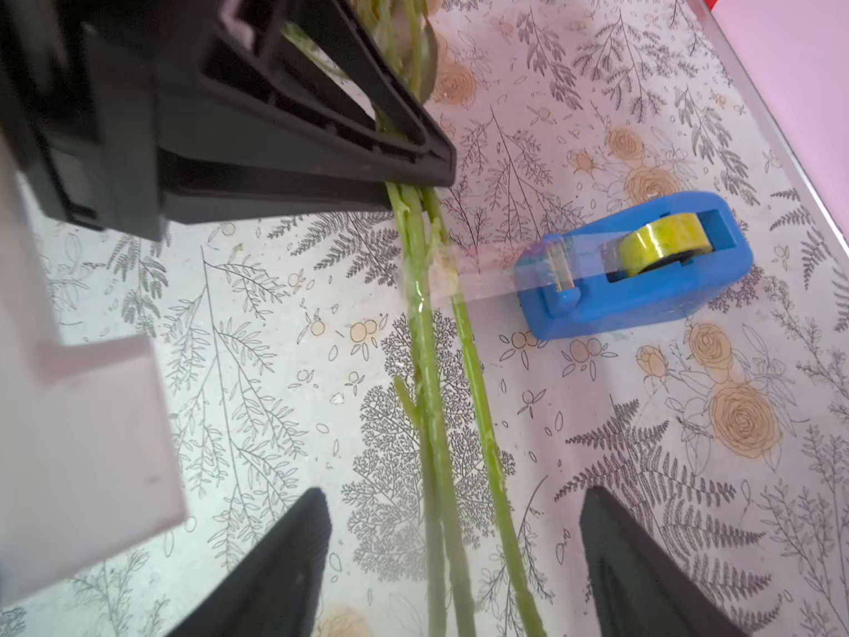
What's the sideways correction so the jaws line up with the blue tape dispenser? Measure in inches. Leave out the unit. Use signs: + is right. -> 3.8
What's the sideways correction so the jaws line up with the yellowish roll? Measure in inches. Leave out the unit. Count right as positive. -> 4.2
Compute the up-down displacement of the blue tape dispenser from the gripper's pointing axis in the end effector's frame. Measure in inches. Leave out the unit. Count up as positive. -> 0.6
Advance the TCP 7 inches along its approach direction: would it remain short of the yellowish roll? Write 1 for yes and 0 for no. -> 0
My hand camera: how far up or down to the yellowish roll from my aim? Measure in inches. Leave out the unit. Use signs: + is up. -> 1.2
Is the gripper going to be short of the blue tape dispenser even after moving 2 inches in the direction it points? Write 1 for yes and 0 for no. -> 1
